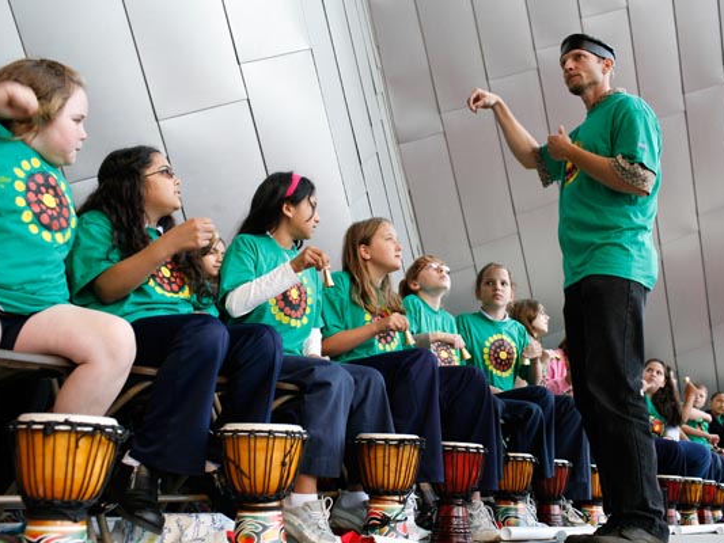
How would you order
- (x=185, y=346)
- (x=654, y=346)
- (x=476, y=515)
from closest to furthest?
(x=185, y=346), (x=476, y=515), (x=654, y=346)

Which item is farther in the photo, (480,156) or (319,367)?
(480,156)

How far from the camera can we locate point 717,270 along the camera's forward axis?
8.30m

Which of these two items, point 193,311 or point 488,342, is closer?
point 193,311

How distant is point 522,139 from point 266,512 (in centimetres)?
161

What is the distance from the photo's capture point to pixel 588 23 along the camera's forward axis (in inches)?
262

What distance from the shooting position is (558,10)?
654 centimetres

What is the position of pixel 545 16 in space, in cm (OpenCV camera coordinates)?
(128, -178, 651)

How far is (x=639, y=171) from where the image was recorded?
109 inches

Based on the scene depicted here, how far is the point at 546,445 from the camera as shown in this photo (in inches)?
166

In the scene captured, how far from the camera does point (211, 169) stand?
13.3 feet

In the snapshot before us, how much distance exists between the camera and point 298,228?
3487 mm

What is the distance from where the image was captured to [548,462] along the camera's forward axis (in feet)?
13.9

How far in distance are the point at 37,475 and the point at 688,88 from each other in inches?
262

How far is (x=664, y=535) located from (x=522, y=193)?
442cm

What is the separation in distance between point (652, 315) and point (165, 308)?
6122mm

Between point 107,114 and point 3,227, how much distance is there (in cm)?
165

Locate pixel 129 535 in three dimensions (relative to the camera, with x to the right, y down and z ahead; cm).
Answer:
(-58, 66, 234)

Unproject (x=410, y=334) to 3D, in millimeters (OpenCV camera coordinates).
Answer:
(211, 272, 4016)

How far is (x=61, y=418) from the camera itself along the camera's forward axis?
1.90 meters

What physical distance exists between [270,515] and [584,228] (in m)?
1.29

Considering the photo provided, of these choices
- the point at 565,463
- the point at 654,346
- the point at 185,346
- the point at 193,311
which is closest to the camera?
the point at 185,346
